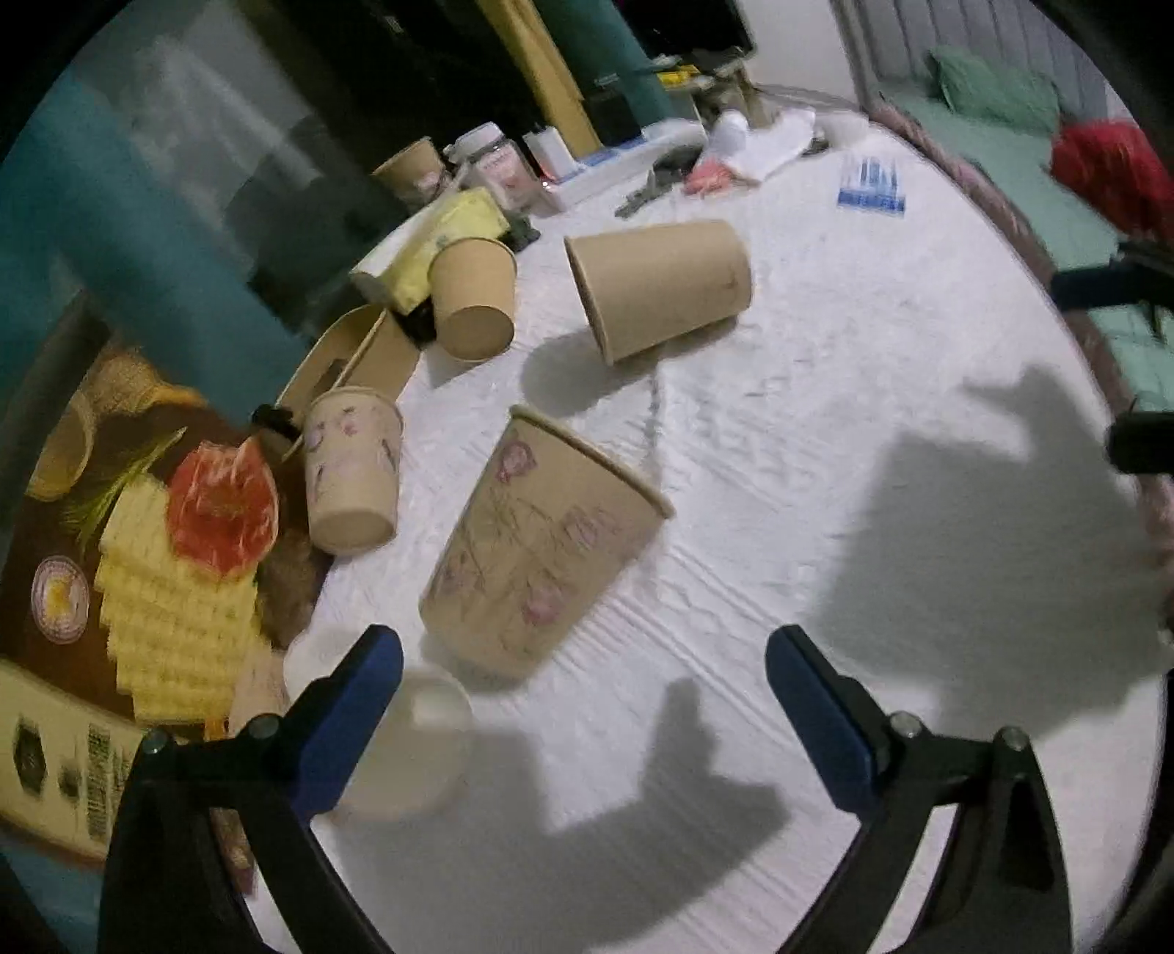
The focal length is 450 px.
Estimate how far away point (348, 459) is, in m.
0.233
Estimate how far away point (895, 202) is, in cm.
22.2
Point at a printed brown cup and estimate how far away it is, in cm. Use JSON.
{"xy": [552, 521], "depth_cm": 14.1}
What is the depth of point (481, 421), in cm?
27.6
